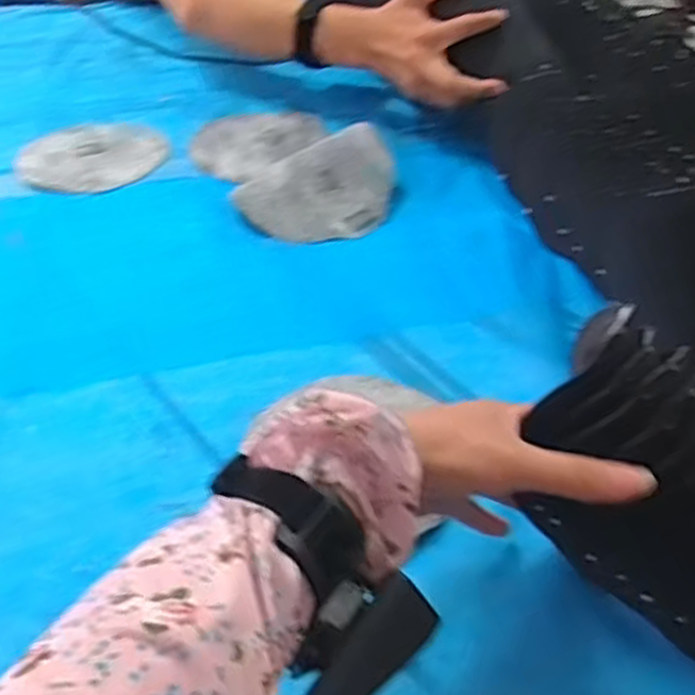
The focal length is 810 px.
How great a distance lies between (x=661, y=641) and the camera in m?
0.43

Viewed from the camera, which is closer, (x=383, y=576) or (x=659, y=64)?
(x=383, y=576)

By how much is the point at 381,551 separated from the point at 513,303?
13.39 inches

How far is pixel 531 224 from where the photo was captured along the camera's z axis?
698mm

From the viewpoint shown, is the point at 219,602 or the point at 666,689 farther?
the point at 666,689

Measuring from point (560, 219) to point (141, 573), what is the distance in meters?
0.49

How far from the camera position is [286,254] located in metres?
0.67

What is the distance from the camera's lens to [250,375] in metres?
0.58

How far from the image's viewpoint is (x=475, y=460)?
0.36m

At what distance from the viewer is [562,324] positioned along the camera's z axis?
23.78 inches

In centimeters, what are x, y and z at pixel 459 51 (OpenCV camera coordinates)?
(10.3, -27.3, 73.8)

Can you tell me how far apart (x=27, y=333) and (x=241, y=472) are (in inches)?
13.68

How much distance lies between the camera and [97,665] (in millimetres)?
236

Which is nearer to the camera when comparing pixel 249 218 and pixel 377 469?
pixel 377 469

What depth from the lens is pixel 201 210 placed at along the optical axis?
0.71m

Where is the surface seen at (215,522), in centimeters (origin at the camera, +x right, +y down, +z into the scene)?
(-4.7, 6.2, 29.0)

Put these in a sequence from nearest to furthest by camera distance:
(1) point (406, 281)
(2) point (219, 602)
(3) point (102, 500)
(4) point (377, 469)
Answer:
(2) point (219, 602) → (4) point (377, 469) → (3) point (102, 500) → (1) point (406, 281)

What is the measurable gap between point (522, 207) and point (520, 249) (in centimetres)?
5.5

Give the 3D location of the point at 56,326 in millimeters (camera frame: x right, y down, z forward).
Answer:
(-221, -16, 612)

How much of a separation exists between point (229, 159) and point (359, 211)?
0.17 m

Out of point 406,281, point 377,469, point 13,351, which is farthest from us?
point 406,281

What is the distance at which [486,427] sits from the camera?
1.255ft

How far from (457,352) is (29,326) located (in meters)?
0.32
